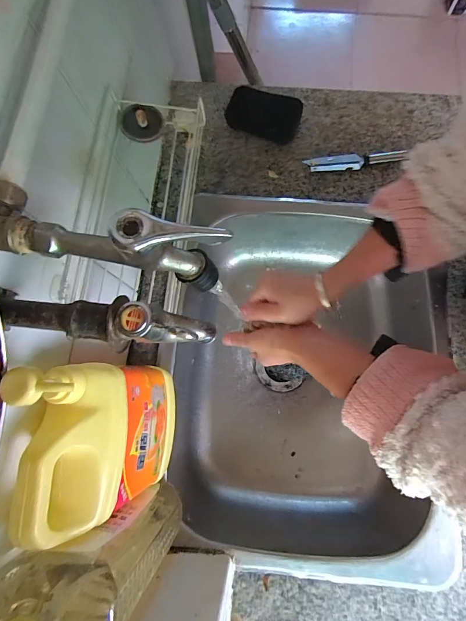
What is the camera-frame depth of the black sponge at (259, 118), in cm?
57.8
